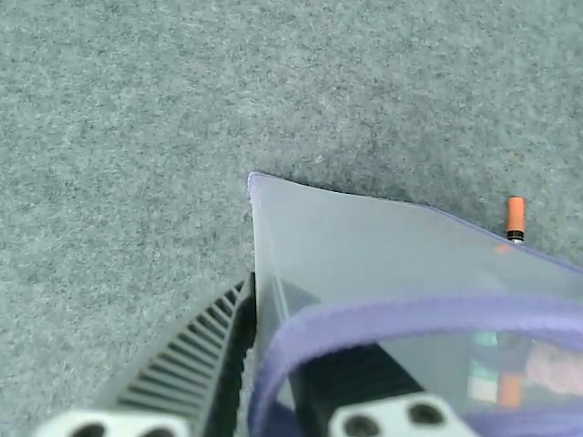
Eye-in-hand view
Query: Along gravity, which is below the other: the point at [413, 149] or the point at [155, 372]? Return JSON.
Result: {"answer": "point at [413, 149]"}
